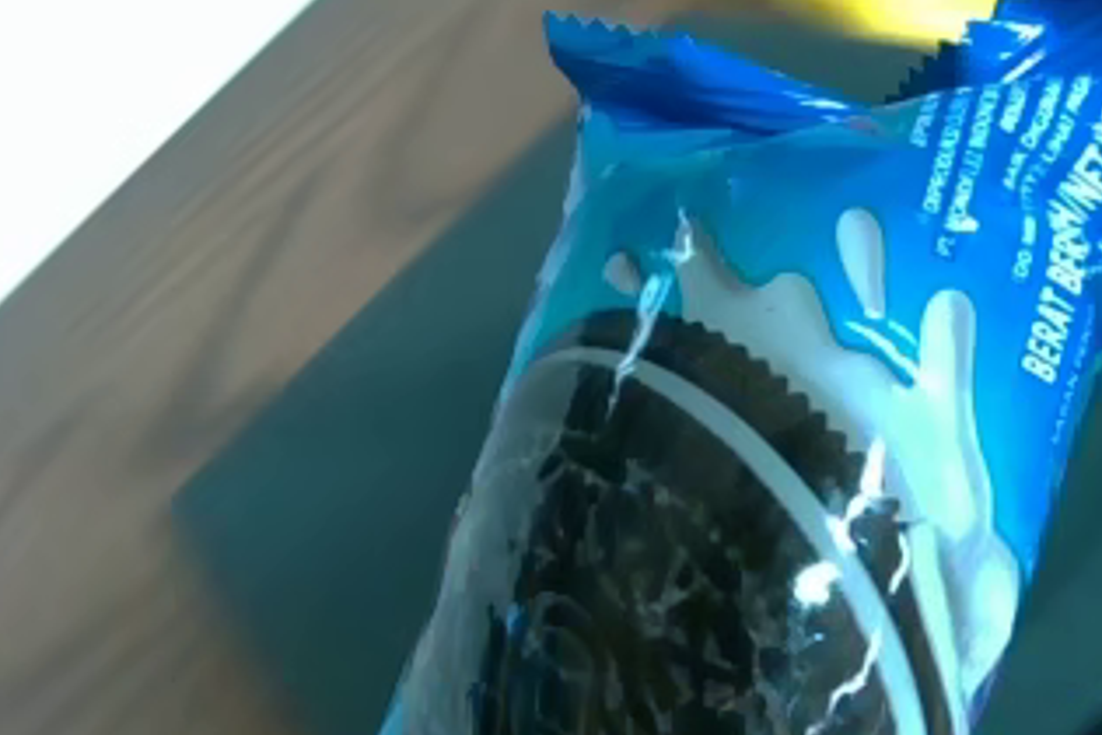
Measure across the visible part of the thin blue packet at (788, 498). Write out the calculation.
True size ≈ 3.8 cm
Edge pixels: (494, 427), (1035, 558)
Size in the image = √((1035 - 494)² + (558 - 427)²) = 557 px
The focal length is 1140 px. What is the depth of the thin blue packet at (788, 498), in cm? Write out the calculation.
Distance = focal length · true size / size in the image = 1140 · 3.8 / 557 = 7.8 cm
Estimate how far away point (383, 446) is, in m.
0.262
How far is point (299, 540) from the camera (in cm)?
25.5
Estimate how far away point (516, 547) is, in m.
0.075
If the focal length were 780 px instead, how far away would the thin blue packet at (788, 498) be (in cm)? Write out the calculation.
Distance = focal length · true size / size in the image = 780 · 3.8 / 557 = 5.3 cm
